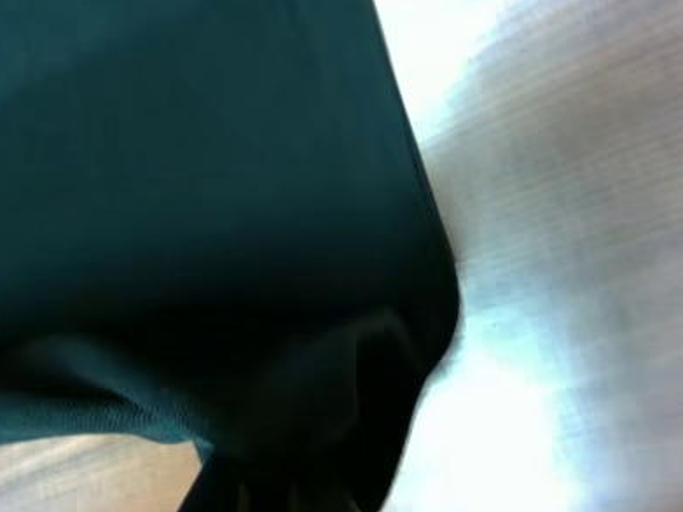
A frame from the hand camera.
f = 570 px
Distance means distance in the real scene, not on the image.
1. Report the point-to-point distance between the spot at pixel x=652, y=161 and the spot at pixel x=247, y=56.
12.0 cm.
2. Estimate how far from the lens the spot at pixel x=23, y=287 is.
23.1 cm.
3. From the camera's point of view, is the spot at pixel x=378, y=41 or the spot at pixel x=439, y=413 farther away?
The spot at pixel x=439, y=413.
